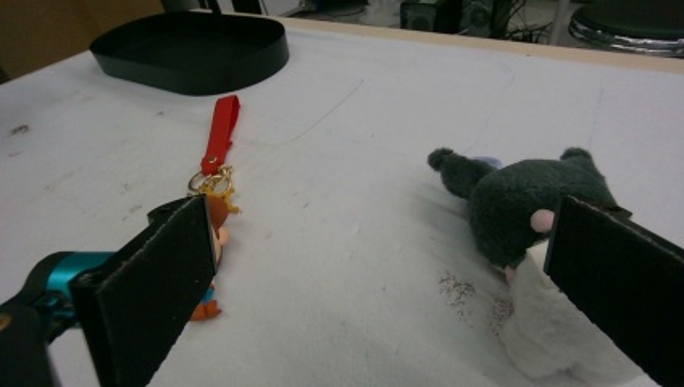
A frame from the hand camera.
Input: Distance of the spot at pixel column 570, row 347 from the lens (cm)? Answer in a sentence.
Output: The spot at pixel column 570, row 347 lies at roughly 12.5cm from the camera.
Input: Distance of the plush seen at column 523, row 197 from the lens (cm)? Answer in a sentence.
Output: The plush seen at column 523, row 197 lies at roughly 14.9cm from the camera.
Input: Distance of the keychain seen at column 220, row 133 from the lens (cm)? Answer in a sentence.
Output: The keychain seen at column 220, row 133 lies at roughly 29.7cm from the camera.
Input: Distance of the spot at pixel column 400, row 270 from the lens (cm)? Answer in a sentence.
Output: The spot at pixel column 400, row 270 lies at roughly 18.8cm from the camera.
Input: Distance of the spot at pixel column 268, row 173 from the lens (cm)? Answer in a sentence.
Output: The spot at pixel column 268, row 173 lies at roughly 26.2cm from the camera.
